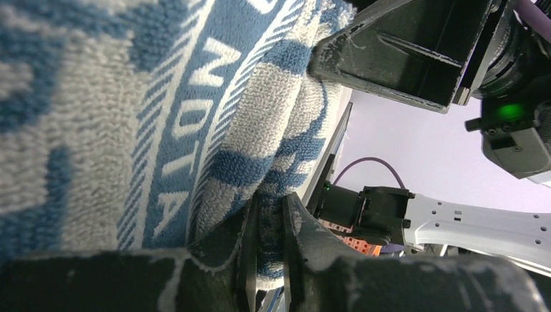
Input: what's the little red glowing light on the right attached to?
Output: the glowing light is green, on a dark robot part
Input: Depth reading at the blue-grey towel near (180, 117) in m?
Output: 0.083 meters
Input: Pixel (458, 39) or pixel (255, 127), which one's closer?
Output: Pixel (255, 127)
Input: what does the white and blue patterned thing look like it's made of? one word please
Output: fabric
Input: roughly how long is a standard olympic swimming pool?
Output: an olympic swimming pool is 50 meters long.
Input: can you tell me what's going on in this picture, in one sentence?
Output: a black gripper is up against a blue and whitish patterned towel, with another robot arm and a pale surface off to the right.
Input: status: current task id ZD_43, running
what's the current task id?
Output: it's ZD_43
